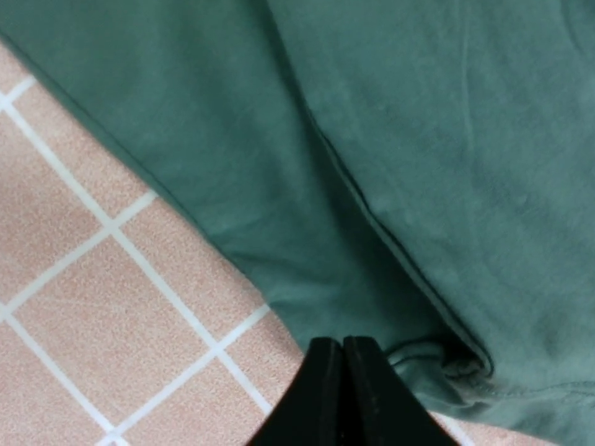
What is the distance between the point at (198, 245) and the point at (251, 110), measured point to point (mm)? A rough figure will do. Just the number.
43
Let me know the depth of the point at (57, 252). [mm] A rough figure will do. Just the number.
170
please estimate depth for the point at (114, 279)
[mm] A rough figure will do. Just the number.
170
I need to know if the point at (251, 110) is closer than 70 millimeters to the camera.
Nope
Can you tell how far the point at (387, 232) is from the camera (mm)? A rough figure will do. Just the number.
158
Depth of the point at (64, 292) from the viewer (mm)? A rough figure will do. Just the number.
170
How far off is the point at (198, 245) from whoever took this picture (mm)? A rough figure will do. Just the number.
170
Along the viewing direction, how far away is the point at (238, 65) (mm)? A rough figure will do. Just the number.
168
